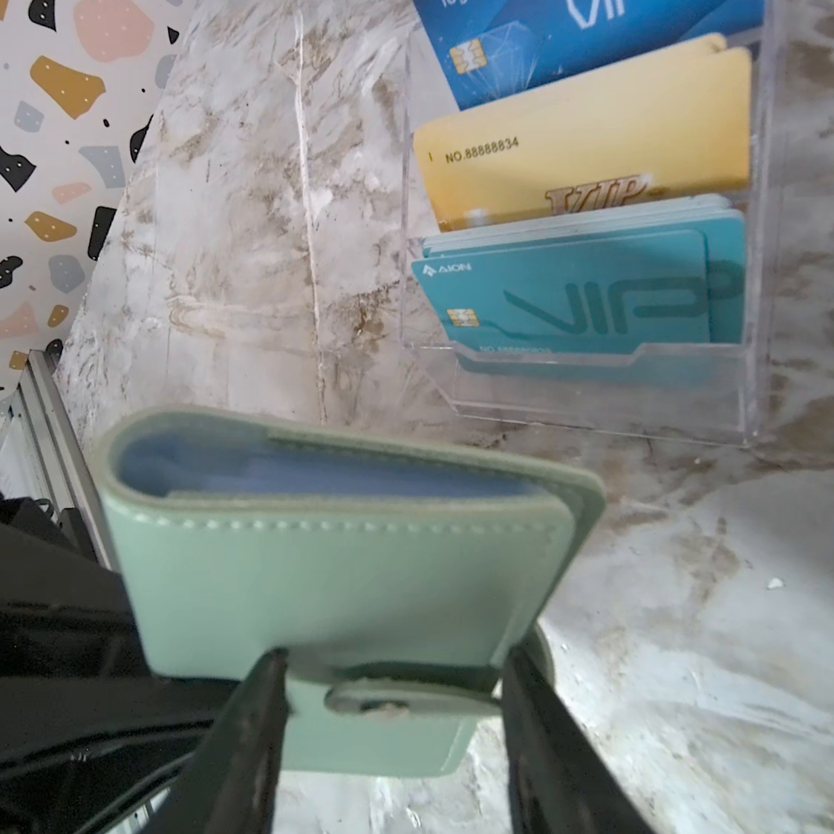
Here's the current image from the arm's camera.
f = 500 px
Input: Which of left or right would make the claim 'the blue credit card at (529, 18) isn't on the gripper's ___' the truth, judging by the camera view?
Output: left
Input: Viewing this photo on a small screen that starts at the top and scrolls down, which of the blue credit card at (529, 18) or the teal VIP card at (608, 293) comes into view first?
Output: the blue credit card
